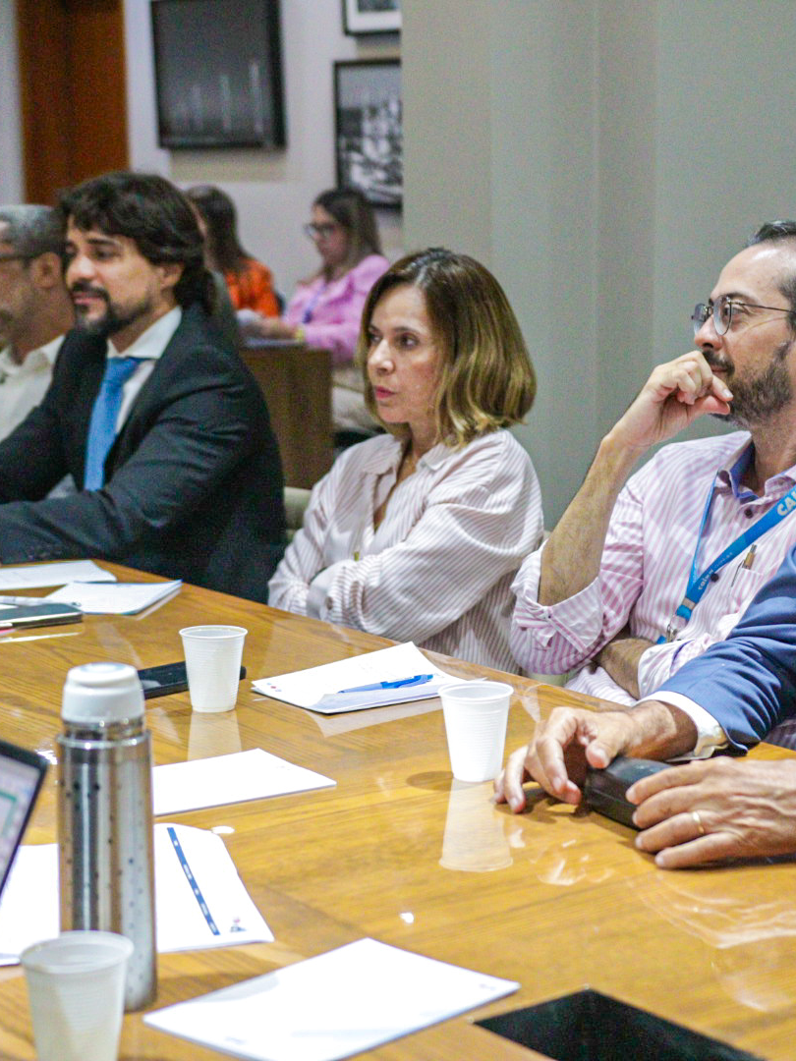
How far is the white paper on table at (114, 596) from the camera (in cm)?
260.0
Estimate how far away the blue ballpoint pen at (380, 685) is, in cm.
202.5
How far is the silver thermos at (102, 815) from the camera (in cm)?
106.5
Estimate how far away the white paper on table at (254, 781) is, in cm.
166.1
